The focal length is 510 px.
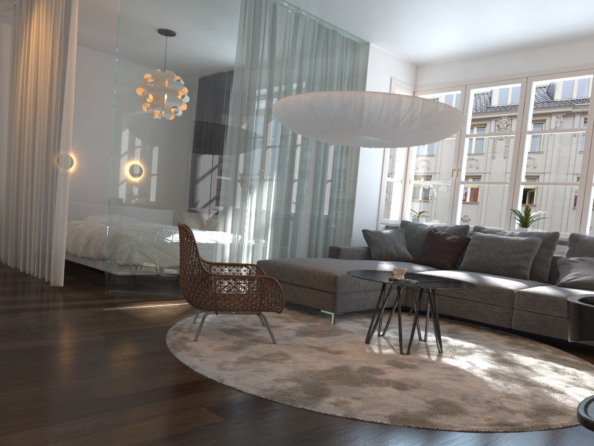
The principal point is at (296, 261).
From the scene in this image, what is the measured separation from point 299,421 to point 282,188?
323cm

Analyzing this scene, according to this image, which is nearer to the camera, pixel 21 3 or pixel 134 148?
pixel 134 148

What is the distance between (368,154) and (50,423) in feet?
15.5

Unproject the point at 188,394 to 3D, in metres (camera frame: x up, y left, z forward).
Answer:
(-0.59, 0.48, 2.27)

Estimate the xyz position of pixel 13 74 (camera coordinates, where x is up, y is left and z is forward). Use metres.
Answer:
(1.96, 2.98, 5.38)

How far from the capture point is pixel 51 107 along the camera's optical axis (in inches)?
184

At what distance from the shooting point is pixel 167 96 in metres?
4.03

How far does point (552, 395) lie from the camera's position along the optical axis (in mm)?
2654

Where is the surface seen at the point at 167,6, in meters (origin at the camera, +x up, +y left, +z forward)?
(1.96, 1.00, 3.94)

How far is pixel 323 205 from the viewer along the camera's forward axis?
5.45 metres

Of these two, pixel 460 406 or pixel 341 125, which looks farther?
pixel 341 125

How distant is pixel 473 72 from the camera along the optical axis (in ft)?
19.1

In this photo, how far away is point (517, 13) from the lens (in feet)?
15.1

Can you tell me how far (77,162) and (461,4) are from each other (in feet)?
16.5

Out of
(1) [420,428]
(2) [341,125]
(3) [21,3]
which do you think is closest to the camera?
(1) [420,428]

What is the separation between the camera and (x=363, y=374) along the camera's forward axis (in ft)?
9.08

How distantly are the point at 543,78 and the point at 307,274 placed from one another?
3.34 meters

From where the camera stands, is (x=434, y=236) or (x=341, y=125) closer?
(x=341, y=125)

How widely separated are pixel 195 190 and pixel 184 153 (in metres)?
0.32

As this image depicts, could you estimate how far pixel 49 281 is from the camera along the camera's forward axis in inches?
182

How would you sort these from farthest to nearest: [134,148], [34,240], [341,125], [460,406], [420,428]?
1. [34,240]
2. [134,148]
3. [341,125]
4. [460,406]
5. [420,428]

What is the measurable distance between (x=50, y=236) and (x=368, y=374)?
10.7ft

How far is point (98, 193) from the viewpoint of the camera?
278 inches
